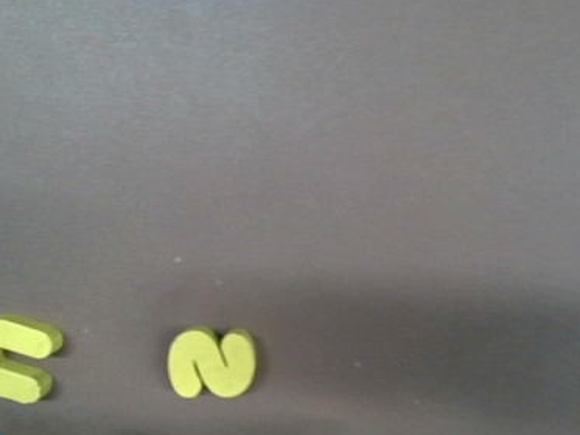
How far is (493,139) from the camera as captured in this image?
0.562 feet

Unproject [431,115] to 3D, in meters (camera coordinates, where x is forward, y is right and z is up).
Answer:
(0.172, 0.040, 0.028)

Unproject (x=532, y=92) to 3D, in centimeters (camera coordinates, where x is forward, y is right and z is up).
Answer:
(17.0, 6.8, 3.5)

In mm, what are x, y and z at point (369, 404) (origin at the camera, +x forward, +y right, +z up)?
(177, 24, -56)

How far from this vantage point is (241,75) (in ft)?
0.568

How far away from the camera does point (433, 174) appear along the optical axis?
17.2cm

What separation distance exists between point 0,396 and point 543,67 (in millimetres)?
187

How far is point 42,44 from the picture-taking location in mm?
175

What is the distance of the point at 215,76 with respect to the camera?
0.173 meters

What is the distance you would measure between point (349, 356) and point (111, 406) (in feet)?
0.243

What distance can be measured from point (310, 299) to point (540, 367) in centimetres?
7.1

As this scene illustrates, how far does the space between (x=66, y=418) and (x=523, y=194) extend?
0.498 feet

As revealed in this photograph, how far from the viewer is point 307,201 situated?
0.174 meters

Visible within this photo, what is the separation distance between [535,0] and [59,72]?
0.443 feet

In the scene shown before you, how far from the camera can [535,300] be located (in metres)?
0.173

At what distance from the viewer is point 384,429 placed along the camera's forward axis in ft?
0.580

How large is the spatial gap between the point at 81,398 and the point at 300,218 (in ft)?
0.285

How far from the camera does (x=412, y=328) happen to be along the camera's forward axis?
175mm
